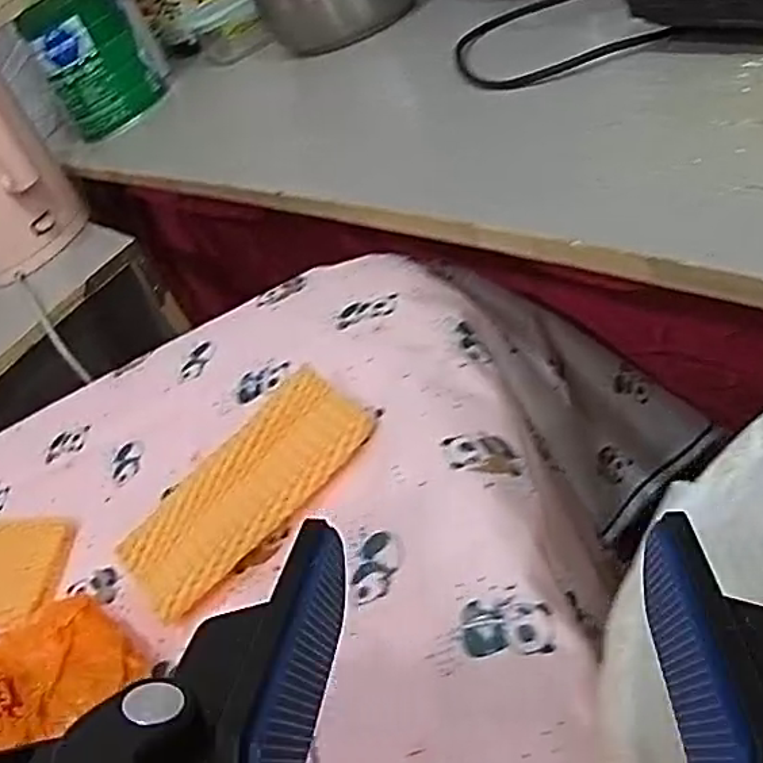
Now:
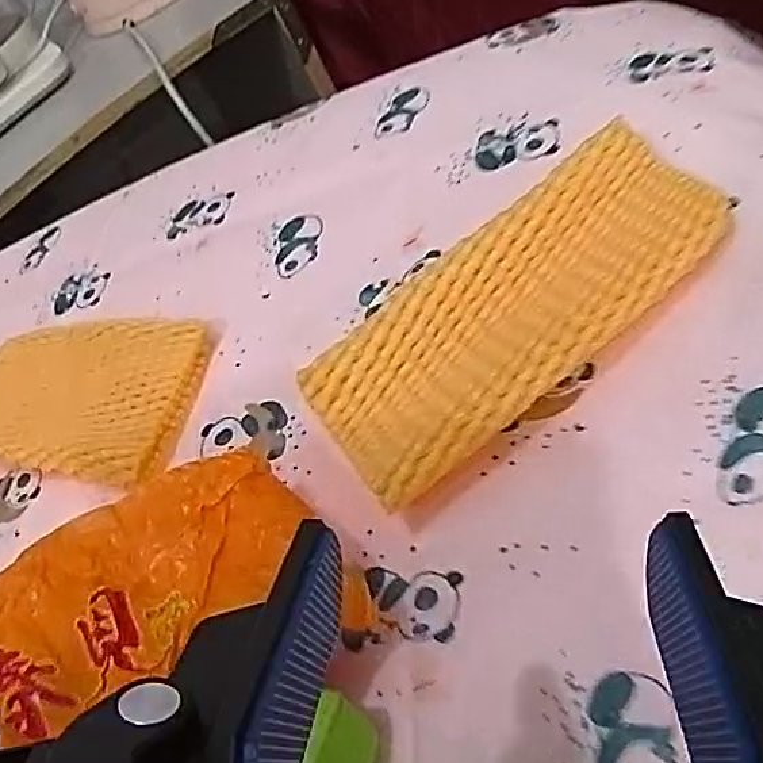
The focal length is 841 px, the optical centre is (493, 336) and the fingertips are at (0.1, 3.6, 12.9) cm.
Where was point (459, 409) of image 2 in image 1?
[205, 560]
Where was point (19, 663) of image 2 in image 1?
out of view
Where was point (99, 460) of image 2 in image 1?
[3, 612]
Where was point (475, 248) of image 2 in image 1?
[217, 459]
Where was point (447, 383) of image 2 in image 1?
[199, 545]
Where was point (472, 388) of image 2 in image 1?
[213, 548]
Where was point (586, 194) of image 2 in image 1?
[284, 418]
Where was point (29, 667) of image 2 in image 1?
out of view
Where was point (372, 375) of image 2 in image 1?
[160, 544]
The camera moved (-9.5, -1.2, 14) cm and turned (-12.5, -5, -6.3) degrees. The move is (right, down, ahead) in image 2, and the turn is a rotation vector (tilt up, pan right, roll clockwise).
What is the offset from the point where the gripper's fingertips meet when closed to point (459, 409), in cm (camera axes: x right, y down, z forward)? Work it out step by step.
Match in image 1: (205, 560)
Lens distortion: too large to triangulate
Depth ≈ 23.5 cm
Right of the camera = (x - centre x) · depth / focal length = (459 - 493) · 23.5 / 841 = -1.0 cm
Down from the camera = (y - centre y) · depth / focal length = (409 - 336) · 23.5 / 841 = 2.0 cm
From the fingertips = (right, down, depth) - fingertips = (-1.0, 2.0, 23.5) - (0.1, 3.6, 12.9) = (-1.1, -1.6, 10.6) cm
If I closed now, would that point be between the fingertips? no
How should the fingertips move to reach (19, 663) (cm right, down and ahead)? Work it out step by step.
Match in image 1: out of view, so can't triangulate
Depth ≈ 18.7 cm
Right of the camera ≈ -12.7 cm
Down from the camera ≈ 8.8 cm
From the fingertips = (right, down, depth) - fingertips = (-12.7, 8.8, 18.7) - (0.1, 3.6, 12.9) = (-12.8, 5.2, 5.8) cm
If I closed now, would that point be between the fingertips? no
